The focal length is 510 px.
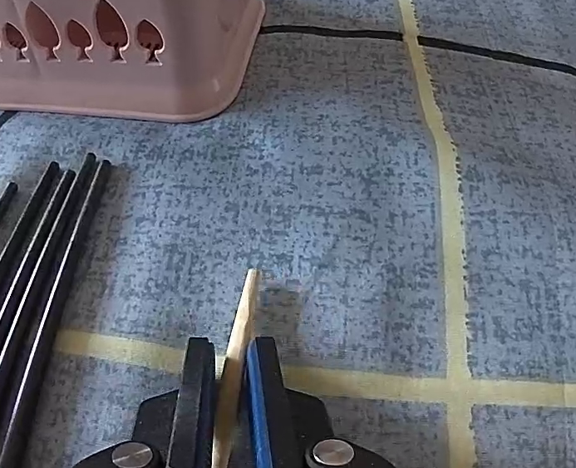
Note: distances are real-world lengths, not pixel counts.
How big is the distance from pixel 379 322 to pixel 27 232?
0.365 feet

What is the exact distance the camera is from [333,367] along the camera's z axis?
12.7cm

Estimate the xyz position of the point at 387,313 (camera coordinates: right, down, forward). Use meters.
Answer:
(0.027, 0.022, 0.136)

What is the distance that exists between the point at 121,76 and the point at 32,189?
0.052 metres

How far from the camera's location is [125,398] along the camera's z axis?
0.396ft

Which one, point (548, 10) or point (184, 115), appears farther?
point (548, 10)

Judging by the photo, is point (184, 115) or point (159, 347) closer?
point (159, 347)

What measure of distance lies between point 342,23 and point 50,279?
0.166 meters

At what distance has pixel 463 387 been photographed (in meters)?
0.124

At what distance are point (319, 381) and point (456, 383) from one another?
0.119 feet

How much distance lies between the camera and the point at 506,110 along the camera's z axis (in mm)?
187

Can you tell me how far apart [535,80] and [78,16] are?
188mm

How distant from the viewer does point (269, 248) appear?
5.83 inches

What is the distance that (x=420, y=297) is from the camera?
14.0 cm

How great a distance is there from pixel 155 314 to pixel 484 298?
9.3 cm

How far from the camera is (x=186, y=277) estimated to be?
5.59 inches

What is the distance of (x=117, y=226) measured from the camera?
0.152 metres

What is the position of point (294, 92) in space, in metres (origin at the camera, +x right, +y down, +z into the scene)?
(0.003, -0.053, 0.189)

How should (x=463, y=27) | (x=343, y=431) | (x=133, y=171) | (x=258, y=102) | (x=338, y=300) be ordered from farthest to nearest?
(x=463, y=27), (x=258, y=102), (x=133, y=171), (x=338, y=300), (x=343, y=431)

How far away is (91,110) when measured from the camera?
0.605ft

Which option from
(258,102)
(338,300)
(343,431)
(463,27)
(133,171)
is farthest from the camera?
(463,27)

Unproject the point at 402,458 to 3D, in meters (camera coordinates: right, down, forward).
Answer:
(0.029, 0.054, 0.114)

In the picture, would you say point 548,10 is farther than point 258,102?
Yes
